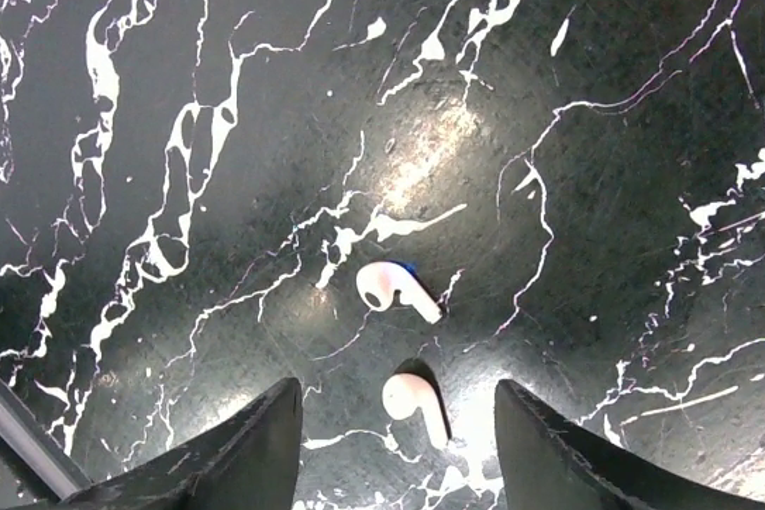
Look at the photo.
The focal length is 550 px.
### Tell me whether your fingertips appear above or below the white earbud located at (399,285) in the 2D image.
below

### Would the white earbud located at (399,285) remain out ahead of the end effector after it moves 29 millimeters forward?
yes

